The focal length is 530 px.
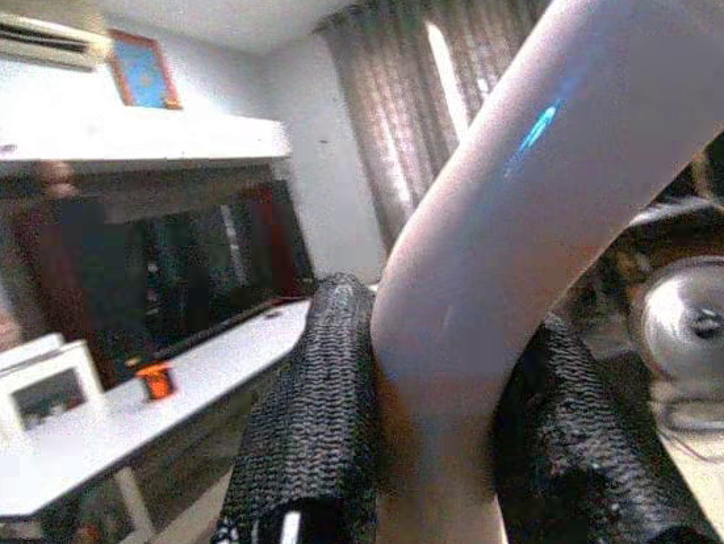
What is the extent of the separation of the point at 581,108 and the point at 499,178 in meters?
0.012

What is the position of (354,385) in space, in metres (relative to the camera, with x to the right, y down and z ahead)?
(-0.001, 0.014, 0.064)

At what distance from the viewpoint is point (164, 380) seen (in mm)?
1253

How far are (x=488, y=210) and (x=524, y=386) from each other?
2.3cm

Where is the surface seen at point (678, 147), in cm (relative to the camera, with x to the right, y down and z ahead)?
(3.7, -1.5, 6.2)

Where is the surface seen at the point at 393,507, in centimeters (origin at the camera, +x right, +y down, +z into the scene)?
(0.5, 3.5, 7.8)

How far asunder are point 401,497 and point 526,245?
0.135 feet

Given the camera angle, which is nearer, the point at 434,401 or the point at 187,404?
the point at 434,401

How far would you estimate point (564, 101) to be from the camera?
0.196 ft

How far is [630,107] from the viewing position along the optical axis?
5.9cm

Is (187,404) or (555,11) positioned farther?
(187,404)

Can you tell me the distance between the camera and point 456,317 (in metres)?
0.066

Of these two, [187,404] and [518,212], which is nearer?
[518,212]

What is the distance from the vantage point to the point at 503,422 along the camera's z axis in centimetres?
6.9

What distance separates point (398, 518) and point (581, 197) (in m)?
0.052

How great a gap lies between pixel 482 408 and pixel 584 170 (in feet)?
0.108

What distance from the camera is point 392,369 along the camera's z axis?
7.1 cm

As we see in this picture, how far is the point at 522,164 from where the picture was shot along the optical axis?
6.1 centimetres

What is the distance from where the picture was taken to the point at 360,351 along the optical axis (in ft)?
0.232

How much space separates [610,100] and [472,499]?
5.7 cm

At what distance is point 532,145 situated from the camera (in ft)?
0.200
